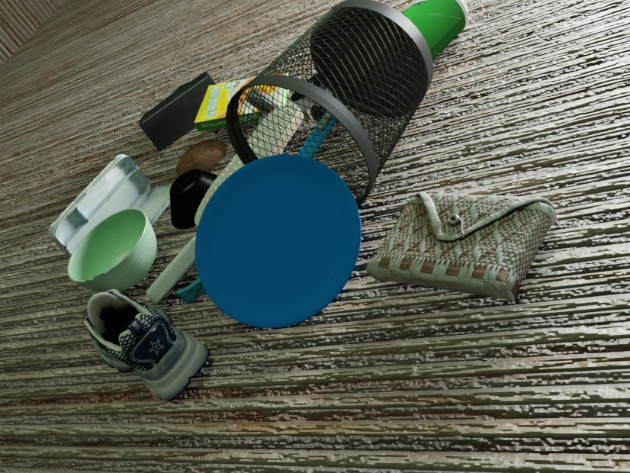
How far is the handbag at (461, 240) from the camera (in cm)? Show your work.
Edges: (366, 270), (554, 209)
Physical size across the line of sight ≈ 21.6 cm
Size in pixels = √((554 − 366)² + (270 − 209)²) = 198 px
Focal length ≈ 700 px
Distance = focal length × physical size / size in pixels = 700 × 21.6 / 198 = 76.4 cm
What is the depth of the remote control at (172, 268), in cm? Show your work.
Edges: (194, 247), (147, 300)
Physical size across the line of sight ≈ 10.3 cm
Size in pixels = √((194 − 147)² + (300 − 247)²) = 71 px
Distance = focal length × physical size / size in pixels = 700 × 10.3 / 71 = 101.5 cm
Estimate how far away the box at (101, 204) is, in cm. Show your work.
Edges: (142, 173), (65, 253)
Physical size across the line of sight ≈ 19.5 cm
Size in pixels = √((142 − 65)² + (253 − 173)²) = 111 px
Distance = focal length × physical size / size in pixels = 700 × 19.5 / 111 = 123.0 cm
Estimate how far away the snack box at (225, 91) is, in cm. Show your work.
Edges: (198, 110), (289, 95)
Physical size across the line of sight ≈ 17.5 cm
Size in pixels = √((289 − 198)² + (110 − 95)²) = 92 px
Distance = focal length × physical size / size in pixels = 700 × 17.5 / 92 = 133.2 cm
